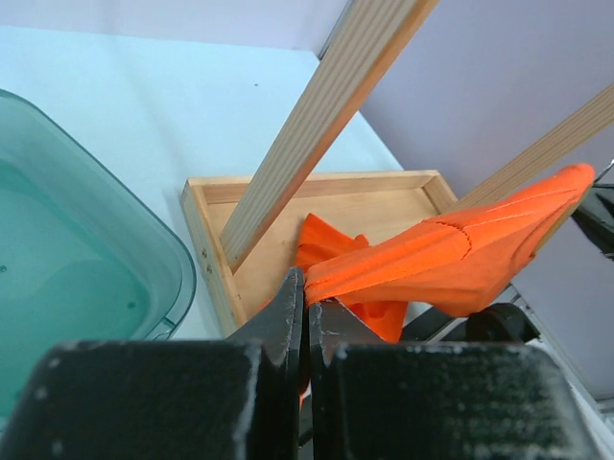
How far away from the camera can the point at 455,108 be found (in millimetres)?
803

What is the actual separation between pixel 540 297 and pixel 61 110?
0.928m

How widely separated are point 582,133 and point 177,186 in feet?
2.082

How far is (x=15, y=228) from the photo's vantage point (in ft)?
1.394

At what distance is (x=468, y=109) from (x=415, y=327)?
471 millimetres

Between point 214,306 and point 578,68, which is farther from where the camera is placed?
point 578,68

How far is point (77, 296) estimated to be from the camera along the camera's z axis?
417mm

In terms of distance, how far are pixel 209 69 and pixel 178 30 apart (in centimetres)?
9.2

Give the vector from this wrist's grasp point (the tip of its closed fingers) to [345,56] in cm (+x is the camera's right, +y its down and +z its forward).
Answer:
(2.7, -14.3, 11.5)

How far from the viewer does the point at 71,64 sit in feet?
1.932

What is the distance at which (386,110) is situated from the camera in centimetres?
93.1

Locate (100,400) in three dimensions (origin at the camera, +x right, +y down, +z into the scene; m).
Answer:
(-0.018, 0.014, 0.031)

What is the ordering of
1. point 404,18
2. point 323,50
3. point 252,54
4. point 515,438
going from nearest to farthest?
point 515,438
point 404,18
point 252,54
point 323,50

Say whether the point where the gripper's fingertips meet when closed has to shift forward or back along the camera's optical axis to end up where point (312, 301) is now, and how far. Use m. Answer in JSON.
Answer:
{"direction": "back", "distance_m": 0.041}

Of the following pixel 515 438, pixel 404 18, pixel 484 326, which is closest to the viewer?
pixel 515 438

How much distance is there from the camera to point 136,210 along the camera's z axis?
419 millimetres

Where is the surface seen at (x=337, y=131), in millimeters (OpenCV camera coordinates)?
(21, -81, 299)

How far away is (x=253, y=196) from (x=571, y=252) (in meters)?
0.650

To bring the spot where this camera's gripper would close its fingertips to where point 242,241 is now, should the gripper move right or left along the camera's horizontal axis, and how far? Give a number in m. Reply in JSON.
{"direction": "left", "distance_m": 0.077}

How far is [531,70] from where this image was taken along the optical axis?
682 millimetres

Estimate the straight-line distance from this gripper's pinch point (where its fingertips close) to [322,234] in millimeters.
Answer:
463

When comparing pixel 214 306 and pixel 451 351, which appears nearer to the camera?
pixel 451 351

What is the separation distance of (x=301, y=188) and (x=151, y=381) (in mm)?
614

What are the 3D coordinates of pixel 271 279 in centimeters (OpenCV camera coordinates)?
(-5.7, 6.7, 54.1)

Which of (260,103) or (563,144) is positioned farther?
(260,103)

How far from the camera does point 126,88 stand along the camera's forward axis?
0.615 meters

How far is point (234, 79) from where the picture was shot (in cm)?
76.7
